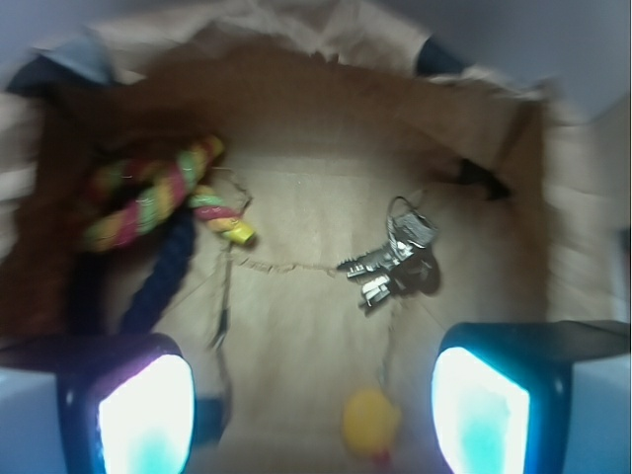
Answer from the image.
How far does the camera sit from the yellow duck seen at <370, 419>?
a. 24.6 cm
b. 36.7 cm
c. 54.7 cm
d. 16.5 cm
d.
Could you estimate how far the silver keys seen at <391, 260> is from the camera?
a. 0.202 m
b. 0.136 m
a.
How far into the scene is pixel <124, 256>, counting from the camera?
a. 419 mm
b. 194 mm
b.
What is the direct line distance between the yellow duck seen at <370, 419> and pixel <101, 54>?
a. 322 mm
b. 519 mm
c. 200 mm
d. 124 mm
c.
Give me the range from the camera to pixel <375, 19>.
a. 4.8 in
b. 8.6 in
a.
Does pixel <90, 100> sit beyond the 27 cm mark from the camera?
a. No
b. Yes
a.
